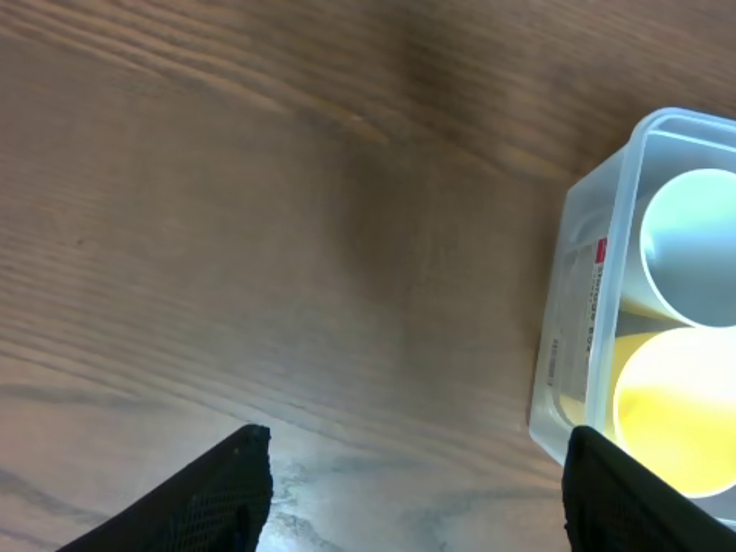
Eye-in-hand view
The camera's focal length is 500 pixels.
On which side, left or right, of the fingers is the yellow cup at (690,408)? right
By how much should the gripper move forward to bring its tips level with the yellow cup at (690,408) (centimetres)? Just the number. 11.9
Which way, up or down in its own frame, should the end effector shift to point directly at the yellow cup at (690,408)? down
